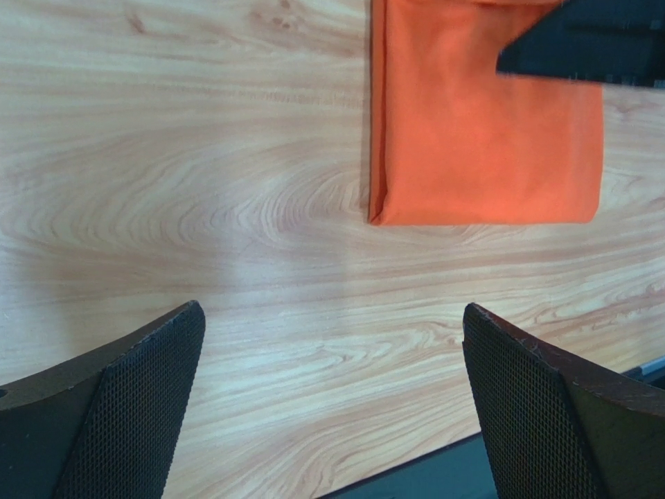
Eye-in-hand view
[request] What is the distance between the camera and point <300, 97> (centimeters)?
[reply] 24.7 cm
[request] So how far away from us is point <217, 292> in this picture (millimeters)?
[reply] 229 mm
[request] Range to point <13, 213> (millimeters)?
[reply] 184 mm
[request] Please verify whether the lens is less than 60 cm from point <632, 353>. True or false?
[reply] true
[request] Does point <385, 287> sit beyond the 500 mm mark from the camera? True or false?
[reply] false
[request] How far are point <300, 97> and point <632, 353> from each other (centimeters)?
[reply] 41.3 cm
